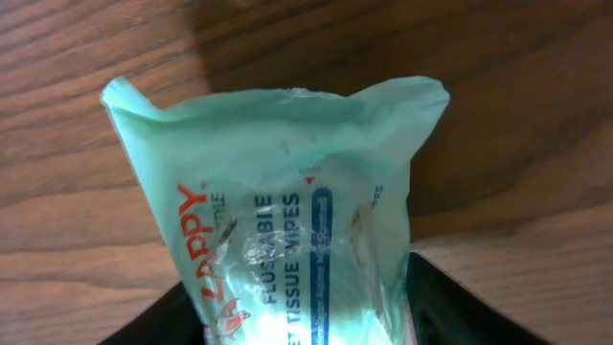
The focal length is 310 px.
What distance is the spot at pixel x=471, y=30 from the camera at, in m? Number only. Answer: 0.085
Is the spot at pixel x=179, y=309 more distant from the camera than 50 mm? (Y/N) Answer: Y
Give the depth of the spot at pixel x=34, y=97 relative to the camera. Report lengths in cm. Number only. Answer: 11.1
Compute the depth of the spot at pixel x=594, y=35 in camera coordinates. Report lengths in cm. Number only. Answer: 8.1
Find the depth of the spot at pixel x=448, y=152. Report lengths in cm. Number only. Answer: 9.6
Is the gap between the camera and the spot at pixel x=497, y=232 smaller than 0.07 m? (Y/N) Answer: N
